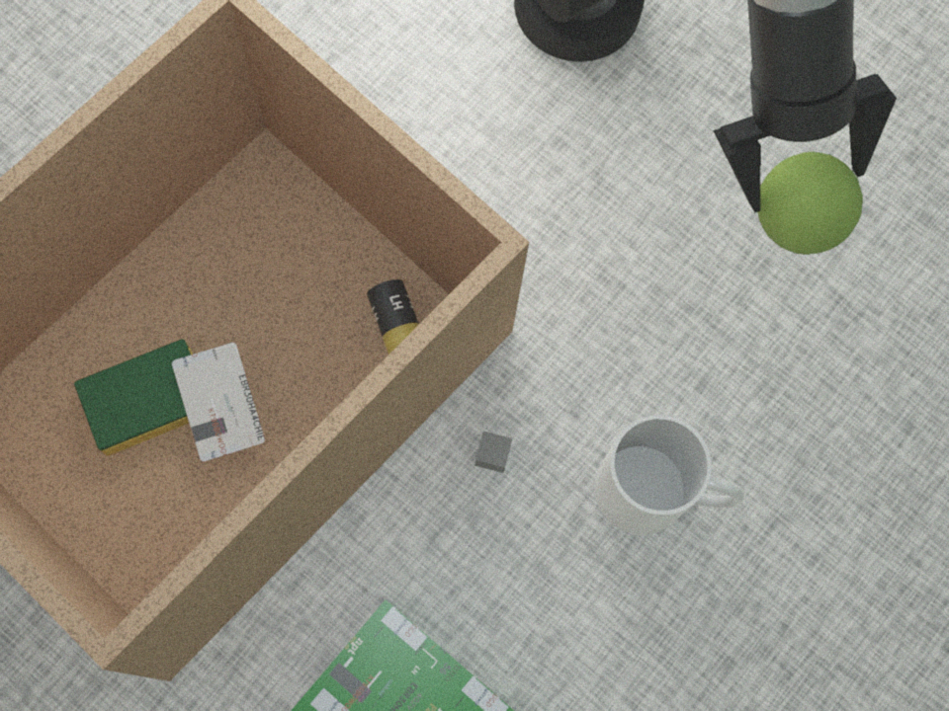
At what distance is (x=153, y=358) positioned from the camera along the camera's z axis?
3.600 feet

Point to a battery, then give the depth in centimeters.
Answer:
(392, 312), 110.9 centimeters

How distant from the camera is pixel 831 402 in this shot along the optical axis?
1.135 m

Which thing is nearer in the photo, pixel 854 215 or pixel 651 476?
pixel 854 215

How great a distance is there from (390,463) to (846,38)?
491 millimetres

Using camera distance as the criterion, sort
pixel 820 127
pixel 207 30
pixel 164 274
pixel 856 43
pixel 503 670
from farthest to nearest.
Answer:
pixel 856 43 > pixel 164 274 > pixel 503 670 > pixel 207 30 > pixel 820 127

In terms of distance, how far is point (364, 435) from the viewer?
96.6 cm

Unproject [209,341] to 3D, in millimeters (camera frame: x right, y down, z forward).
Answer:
(-225, -12, 1132)

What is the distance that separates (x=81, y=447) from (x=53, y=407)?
0.043 m

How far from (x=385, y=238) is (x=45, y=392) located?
313mm

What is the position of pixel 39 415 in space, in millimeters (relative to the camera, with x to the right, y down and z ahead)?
(-362, 50, 1111)

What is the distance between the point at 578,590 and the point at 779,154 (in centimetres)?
43.0

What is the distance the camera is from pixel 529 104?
3.946 feet

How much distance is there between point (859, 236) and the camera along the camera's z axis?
1.177m

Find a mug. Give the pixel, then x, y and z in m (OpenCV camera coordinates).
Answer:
(658,476), at (0.153, 0.101, 1.110)

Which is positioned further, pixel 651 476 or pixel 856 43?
pixel 856 43

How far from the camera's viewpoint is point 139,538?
1086 mm

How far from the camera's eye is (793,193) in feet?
3.232

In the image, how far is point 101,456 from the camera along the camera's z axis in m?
1.103
